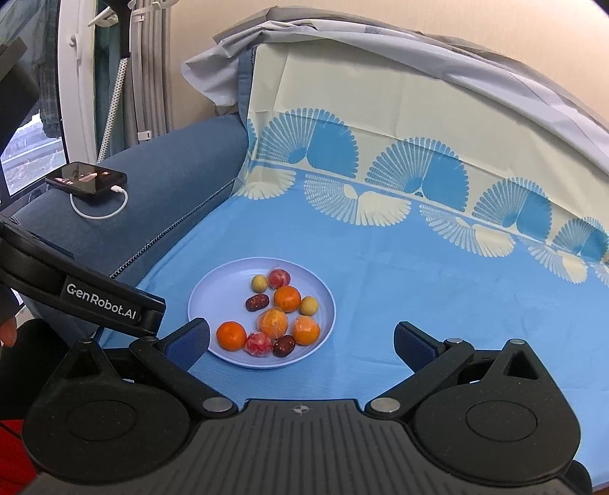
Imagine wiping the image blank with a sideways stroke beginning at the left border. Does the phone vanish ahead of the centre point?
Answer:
yes
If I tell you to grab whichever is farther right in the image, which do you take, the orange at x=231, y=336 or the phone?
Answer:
the orange
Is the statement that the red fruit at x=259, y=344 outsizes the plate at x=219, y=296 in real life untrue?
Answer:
yes
